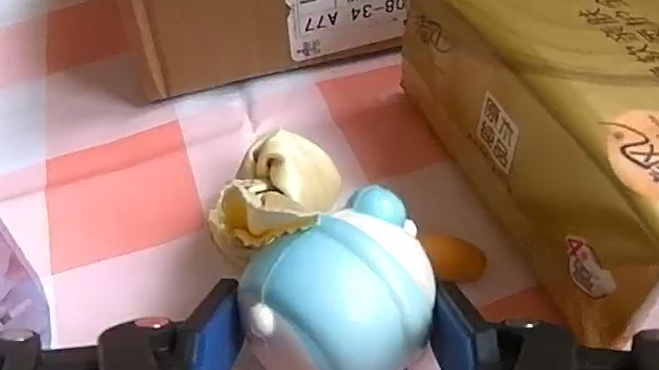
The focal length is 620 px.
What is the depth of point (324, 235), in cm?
13.4
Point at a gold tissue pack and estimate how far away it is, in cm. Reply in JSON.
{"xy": [654, 160], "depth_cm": 13.3}
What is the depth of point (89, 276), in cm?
18.7
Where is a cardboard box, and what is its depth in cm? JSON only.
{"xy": [213, 9], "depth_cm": 21.5}
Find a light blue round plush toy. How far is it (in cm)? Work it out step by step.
Pixel: (338, 296)
Edge pixels: (258, 357), (426, 256)
Apparent size = √((426 - 258)² + (357 - 256)²) = 196 px
Physical size ≈ 4.4 cm
Distance from the camera = focal length × physical size / apparent size = 620 × 4.4 / 196 = 13.9 cm
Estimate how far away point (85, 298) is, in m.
0.181
